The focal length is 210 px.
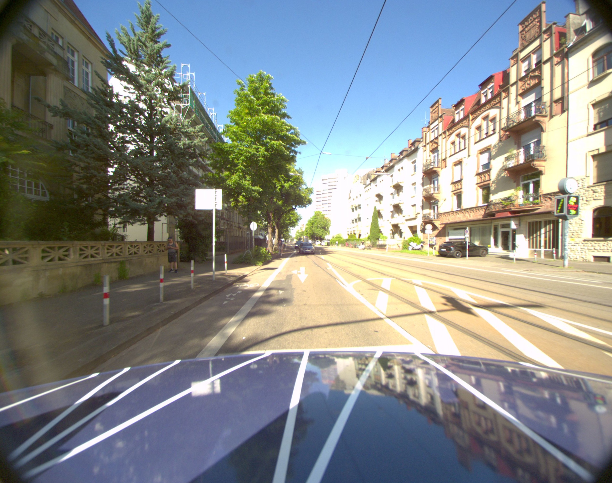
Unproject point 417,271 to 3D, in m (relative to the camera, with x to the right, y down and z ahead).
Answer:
(5.90, 1.47, 11.45)

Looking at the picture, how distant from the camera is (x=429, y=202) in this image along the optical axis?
30261 millimetres

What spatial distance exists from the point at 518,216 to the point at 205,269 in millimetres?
24662

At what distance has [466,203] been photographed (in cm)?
2412

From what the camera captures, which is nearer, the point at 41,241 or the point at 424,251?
the point at 41,241

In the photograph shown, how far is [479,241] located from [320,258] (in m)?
17.3

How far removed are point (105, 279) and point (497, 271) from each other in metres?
18.9

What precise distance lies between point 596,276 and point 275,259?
65.7 feet

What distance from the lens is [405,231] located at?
36376mm

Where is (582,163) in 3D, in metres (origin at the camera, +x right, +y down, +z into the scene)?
(18.71, -5.46, 14.62)

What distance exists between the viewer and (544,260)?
1575cm

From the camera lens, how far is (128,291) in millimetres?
6714

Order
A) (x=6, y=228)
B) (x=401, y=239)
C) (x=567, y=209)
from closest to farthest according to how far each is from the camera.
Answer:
(x=6, y=228) < (x=567, y=209) < (x=401, y=239)

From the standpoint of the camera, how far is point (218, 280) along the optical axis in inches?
357

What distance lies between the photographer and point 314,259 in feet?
61.0

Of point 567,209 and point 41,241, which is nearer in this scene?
point 41,241

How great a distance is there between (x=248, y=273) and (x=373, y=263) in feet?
28.7

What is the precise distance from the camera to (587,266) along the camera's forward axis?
12.6 metres

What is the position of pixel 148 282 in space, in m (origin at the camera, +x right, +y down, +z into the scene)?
(-5.92, 1.45, 8.00)

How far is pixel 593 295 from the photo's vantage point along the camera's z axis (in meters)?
6.71

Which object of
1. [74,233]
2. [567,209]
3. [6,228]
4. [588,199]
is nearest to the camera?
[6,228]

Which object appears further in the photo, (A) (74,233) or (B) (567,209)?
(B) (567,209)

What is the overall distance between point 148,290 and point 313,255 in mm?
17419
